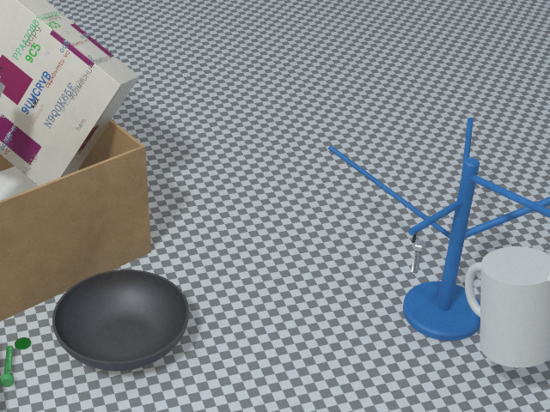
Of the bowl seen at (120, 319) and the spot at (156, 103), the one in front from the camera's view is the bowl seen at (120, 319).
The distance from the bowl seen at (120, 319) to the bolt seen at (7, 375) is 155 mm.
Measured from the camera, the bolt seen at (7, 375) is 1066 mm away.
Comparing the mug seen at (513, 305) with the spot at (198, 289), the object at greater depth is the spot at (198, 289).
